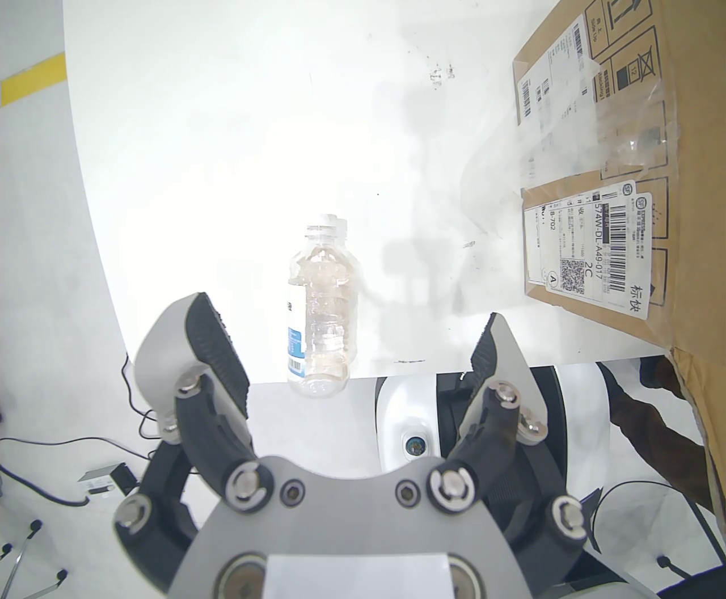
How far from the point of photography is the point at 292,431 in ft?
3.49

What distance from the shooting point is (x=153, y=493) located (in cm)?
6.8

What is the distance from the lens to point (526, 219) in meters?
0.28

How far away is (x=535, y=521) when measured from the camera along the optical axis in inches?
2.48

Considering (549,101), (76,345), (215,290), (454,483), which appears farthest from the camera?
(76,345)

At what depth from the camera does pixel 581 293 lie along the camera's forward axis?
209mm

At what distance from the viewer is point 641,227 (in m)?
0.15

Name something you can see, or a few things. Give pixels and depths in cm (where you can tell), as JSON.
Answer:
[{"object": "table", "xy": [226, 142], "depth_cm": 28.3}, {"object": "clear plastic bottle", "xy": [322, 295]}, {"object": "cardboard box", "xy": [625, 142], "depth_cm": 15.1}]

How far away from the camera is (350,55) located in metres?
0.26

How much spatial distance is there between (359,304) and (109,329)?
1.23 meters

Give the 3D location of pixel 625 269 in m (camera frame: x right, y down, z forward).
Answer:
(0.175, -0.021, 0.163)

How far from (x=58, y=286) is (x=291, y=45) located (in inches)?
54.50

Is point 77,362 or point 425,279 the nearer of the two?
point 425,279

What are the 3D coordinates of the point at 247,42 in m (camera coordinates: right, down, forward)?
(-0.109, -0.268, 0.262)

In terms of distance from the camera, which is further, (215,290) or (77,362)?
(77,362)

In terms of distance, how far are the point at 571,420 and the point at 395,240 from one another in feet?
2.16

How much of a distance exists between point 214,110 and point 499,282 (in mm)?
358

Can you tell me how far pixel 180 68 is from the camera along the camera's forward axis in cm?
27.1
